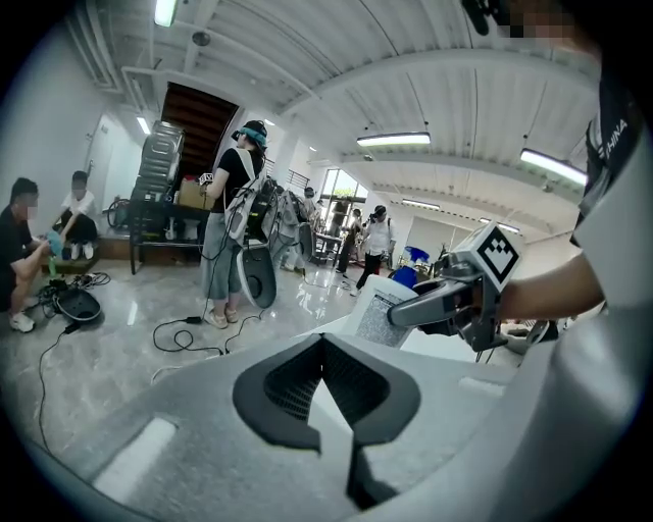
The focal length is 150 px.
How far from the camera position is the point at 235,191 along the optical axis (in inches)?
33.21

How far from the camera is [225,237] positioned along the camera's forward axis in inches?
35.78

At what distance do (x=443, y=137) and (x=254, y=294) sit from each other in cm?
338.9

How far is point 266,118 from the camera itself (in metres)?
2.20

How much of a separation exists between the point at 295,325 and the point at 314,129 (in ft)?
12.03

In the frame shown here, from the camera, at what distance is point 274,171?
2639mm

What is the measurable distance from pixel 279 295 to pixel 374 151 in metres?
3.54

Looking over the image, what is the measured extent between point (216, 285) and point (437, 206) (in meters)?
5.54

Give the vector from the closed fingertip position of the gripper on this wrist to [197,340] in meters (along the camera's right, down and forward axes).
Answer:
(-0.965, 0.570, 0.779)

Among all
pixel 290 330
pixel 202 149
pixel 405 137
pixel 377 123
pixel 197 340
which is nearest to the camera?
pixel 197 340

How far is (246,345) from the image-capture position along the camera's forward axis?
103.4 centimetres

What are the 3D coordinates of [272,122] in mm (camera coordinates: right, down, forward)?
(-987, -2593, 2326)

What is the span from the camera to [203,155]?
2540mm

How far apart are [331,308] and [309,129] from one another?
347.0cm

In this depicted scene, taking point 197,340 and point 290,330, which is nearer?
point 197,340

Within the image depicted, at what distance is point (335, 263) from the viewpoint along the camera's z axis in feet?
13.35

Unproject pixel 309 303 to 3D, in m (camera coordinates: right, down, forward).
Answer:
(-0.197, 0.609, 2.001)

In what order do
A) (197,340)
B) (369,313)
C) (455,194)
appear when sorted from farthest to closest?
(455,194) → (197,340) → (369,313)

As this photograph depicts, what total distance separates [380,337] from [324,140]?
403.6cm

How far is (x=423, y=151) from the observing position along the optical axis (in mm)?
2346

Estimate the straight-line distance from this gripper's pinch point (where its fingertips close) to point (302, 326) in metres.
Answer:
1.54

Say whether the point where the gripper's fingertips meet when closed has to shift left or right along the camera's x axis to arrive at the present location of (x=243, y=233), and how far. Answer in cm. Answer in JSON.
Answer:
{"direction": "left", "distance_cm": 48.6}

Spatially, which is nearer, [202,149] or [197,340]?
[197,340]

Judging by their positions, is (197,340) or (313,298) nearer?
(197,340)

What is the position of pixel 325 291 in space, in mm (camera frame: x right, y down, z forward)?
(26, 564, 2558)

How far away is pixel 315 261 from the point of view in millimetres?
4118

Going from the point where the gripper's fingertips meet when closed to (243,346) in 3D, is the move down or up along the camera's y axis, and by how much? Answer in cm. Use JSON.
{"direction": "down", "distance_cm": 62.9}
